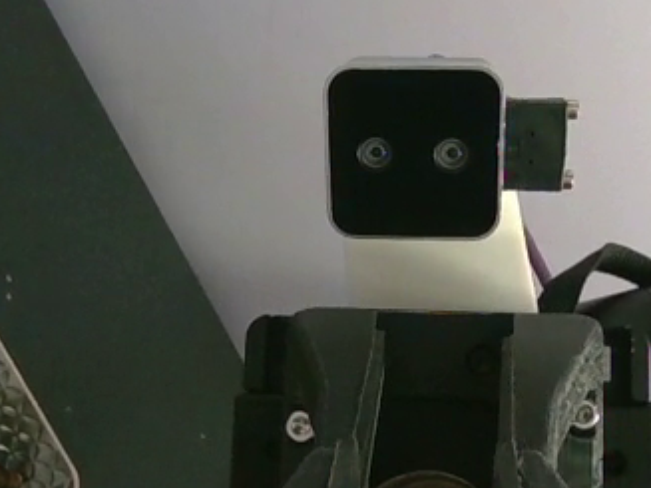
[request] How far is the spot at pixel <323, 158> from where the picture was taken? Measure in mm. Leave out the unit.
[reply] 745
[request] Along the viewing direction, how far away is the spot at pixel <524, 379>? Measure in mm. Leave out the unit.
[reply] 138
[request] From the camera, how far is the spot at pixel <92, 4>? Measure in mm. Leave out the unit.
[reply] 784
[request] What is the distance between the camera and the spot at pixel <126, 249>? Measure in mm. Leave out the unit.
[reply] 677
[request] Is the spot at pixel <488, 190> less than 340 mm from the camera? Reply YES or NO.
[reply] YES
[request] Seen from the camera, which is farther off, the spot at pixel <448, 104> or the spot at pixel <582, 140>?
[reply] spot at pixel <582, 140>
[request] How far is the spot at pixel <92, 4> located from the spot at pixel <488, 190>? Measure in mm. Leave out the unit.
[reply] 692
